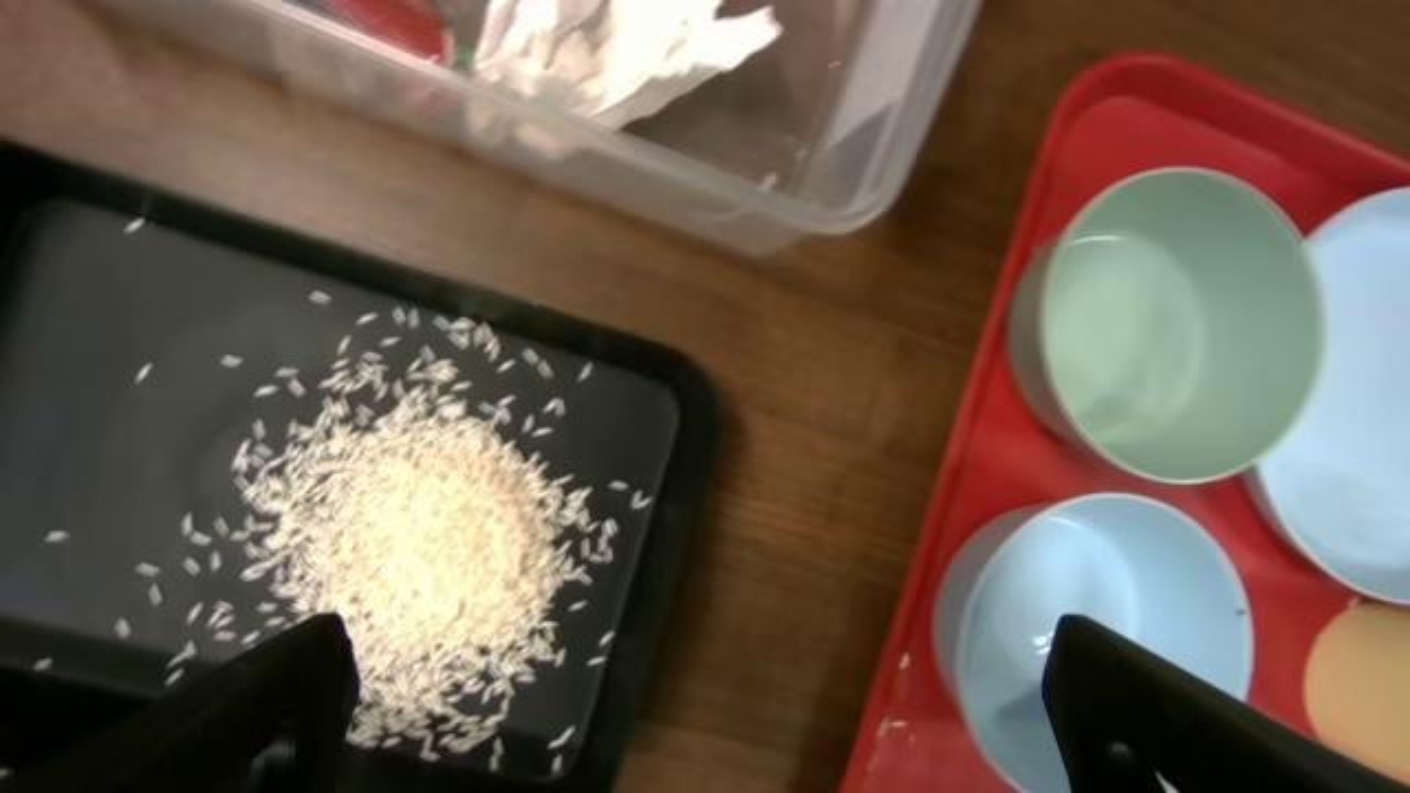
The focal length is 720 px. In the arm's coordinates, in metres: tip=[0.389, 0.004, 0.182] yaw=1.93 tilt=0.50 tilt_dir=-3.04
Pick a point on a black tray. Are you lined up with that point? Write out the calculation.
Black tray: at (155, 283)
Going straight down, the gripper lands at: (634, 498)
Offset right in the image ≈ -0.175 m
Offset up in the image ≈ 0.078 m
Image right, in the arm's axes = (cos(yaw), sin(yaw)) = (cos(1.93), sin(1.93)) = (-0.352, 0.936)
Image up, in the arm's axes = (-sin(yaw), cos(yaw)) = (-0.936, -0.352)
Move = offset right × image right + offset up × image up = -0.175 × (-0.352, 0.936) + 0.078 × (-0.936, -0.352) = (-0.011, -0.191) m
Goal = tip + move = (0.389, 0.004) + (-0.011, -0.191) = (0.378, -0.187) m
Distance to move = √((-0.011)² + (-0.191)²) = 0.191 m
Lined up (within 0.02 m)? 0.191 ≥ 0.02, so no
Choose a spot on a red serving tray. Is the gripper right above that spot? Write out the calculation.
Red serving tray: at (1153, 113)
Going straight down, the gripper lands at: (634, 498)
Offset right in the image ≈ 0.229 m
Offset up in the image ≈ 0.172 m
Image right, in the arm's axes = (cos(yaw), sin(yaw)) = (cos(1.93), sin(1.93)) = (-0.352, 0.936)
Image up, in the arm's axes = (-sin(yaw), cos(yaw)) = (-0.936, -0.352)
Move = offset right × image right + offset up × image up = 0.229 × (-0.352, 0.936) + 0.172 × (-0.936, -0.352) = (-0.242, 0.154) m
Goal = tip + move = (0.389, 0.004) + (-0.242, 0.154) = (0.147, 0.158) m
Distance to move = √((-0.242)² + 0.154²) = 0.287 m
Lined up (within 0.02 m)? 0.287 ≥ 0.02, so no
